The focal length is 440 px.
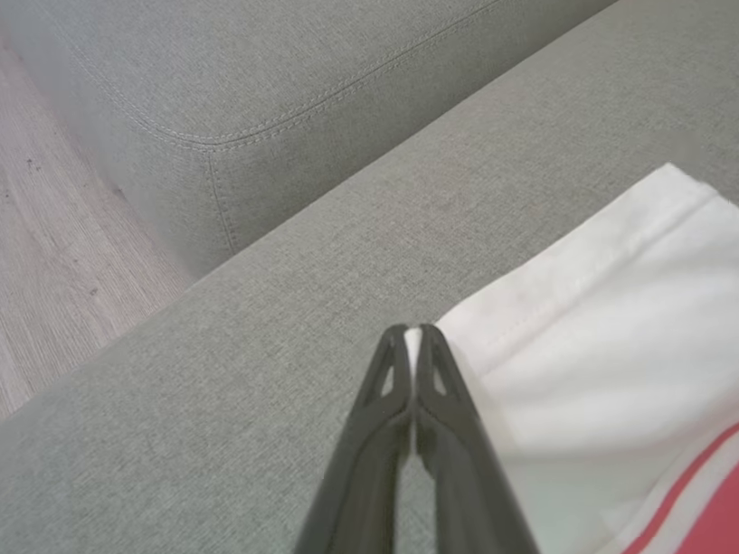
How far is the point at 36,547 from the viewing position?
16.4 centimetres

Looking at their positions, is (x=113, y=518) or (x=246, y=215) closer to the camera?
(x=113, y=518)

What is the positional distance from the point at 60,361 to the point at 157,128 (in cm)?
45.3

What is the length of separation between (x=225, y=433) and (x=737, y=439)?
0.18 meters

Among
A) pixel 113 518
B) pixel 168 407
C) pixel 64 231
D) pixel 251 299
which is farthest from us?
pixel 64 231

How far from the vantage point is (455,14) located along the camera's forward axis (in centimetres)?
38.0

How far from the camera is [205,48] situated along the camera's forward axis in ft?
1.15

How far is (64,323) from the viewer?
26.00 inches

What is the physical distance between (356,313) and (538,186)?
114 mm

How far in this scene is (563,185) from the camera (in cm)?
21.9

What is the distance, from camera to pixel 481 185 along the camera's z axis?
231 mm

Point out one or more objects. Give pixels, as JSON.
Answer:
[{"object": "white sleeve", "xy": [646, 319]}]

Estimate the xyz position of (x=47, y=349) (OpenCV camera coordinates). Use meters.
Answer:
(-0.449, 0.102, 0.641)

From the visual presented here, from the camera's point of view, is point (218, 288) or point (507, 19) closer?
point (218, 288)

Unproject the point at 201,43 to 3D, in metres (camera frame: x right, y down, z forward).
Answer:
(-0.127, -0.177, 0.354)

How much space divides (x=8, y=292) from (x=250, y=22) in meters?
0.61

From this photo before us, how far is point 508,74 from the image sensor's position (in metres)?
0.30

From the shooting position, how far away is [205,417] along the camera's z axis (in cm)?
18.1
